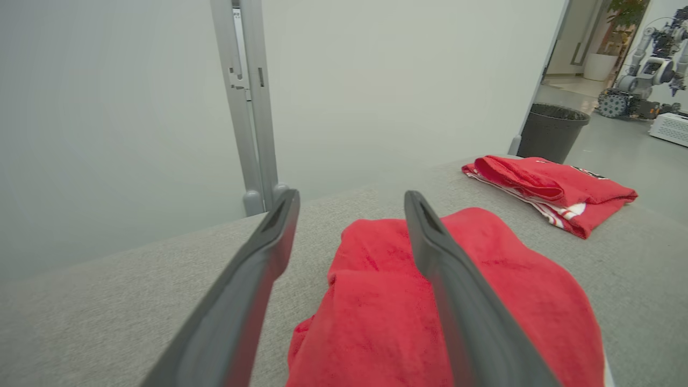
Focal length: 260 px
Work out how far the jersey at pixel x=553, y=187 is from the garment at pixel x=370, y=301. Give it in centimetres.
35.2 cm
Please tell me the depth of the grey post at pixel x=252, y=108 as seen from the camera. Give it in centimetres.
53.4 cm
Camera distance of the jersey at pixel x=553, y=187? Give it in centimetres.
35.2 cm
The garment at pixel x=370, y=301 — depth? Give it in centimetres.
13.5 cm
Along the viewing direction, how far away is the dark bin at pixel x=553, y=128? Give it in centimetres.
113.5 cm
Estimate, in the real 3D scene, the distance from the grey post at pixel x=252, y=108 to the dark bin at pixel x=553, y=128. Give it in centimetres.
126.4 cm
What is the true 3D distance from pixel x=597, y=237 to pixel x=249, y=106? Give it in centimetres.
60.7 cm
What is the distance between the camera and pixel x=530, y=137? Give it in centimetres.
118.7 cm
